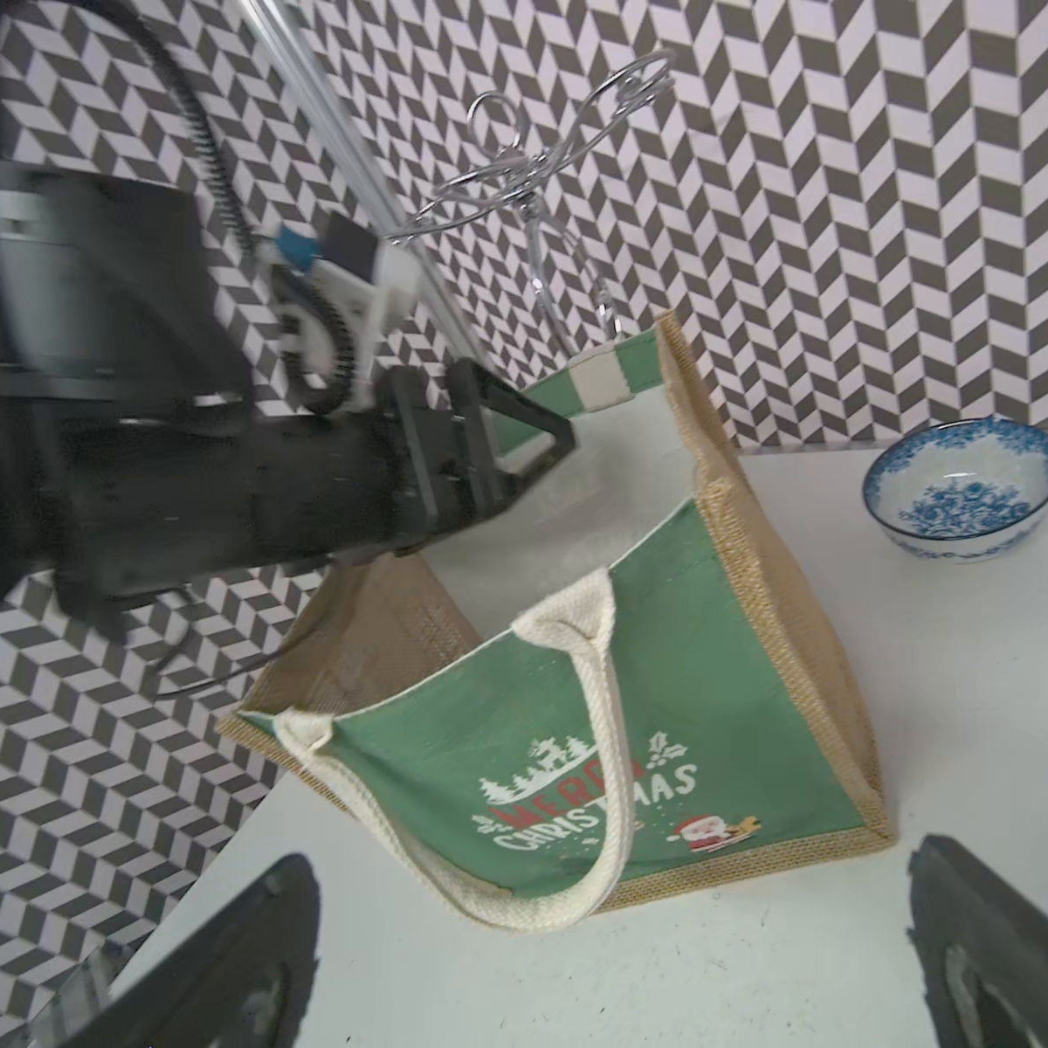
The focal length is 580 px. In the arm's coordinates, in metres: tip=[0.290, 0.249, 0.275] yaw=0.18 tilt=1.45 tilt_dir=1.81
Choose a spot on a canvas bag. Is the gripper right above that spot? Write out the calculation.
Canvas bag: at (665, 686)
Where the gripper would land: below the image
Gap right in the image: about -0.004 m
Gap up in the image: about 0.121 m
Image right, in the arm's axes = (cos(yaw), sin(yaw)) = (cos(0.18), sin(0.18)) = (0.984, 0.179)
Image up, in the arm's axes = (-sin(yaw), cos(yaw)) = (-0.179, 0.984)
Move = gap right * image right + gap up * image up = -0.004 * (0.984, 0.179) + 0.121 * (-0.179, 0.984) = (-0.026, 0.118) m
Target = tip + move = (0.290, 0.249) + (-0.026, 0.118) = (0.264, 0.367) m
Length of the move = sqrt((-0.026)^2 + 0.118^2) = 0.121 m
Lined up (within 0.02 m)? 0.121 >= 0.02, so no
